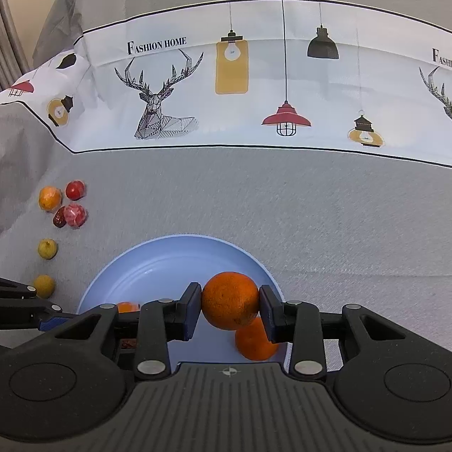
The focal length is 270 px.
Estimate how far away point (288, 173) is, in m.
0.349
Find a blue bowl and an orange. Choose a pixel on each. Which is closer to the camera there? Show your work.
Blue bowl: pixel (156, 269), depth ≈ 26.6 cm
Orange: pixel (229, 296), depth ≈ 13.2 cm
Depths: 13.2 < 26.6
Answer: orange
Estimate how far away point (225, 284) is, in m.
0.139
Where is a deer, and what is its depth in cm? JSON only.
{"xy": [154, 124], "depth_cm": 45.7}
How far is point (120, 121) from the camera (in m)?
0.478
